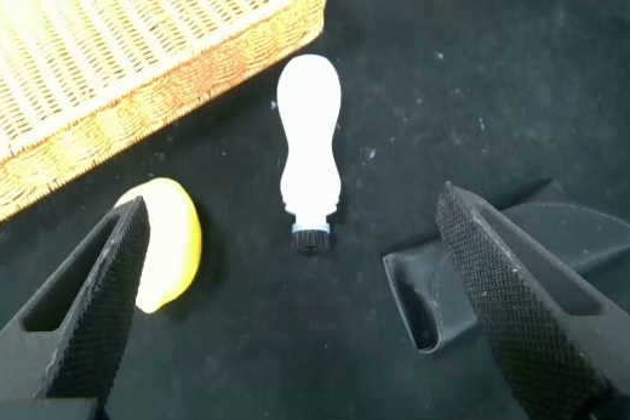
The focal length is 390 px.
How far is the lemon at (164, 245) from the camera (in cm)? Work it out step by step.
True size ≈ 8.0 cm
Opposite edges: (151, 181), (175, 298)
Size in pixels = √((175 - 151)² + (298 - 181)²) = 119 px
Distance from the camera = focal length · true size / size in pixels = 390 · 8.0 / 119 = 26.2 cm
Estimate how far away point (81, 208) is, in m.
0.302
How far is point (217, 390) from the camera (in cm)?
26.8
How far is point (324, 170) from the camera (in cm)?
28.5
